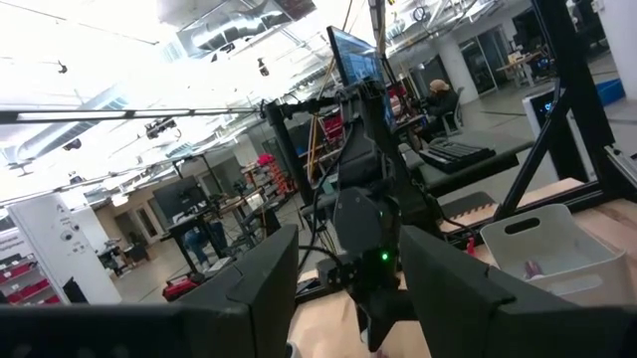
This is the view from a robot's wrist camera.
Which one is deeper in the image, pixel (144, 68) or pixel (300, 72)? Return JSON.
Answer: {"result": "pixel (300, 72)"}
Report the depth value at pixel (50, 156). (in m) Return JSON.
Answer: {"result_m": 4.50}
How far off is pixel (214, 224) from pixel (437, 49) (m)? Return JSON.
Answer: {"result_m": 4.22}
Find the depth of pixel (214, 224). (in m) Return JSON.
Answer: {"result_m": 4.57}
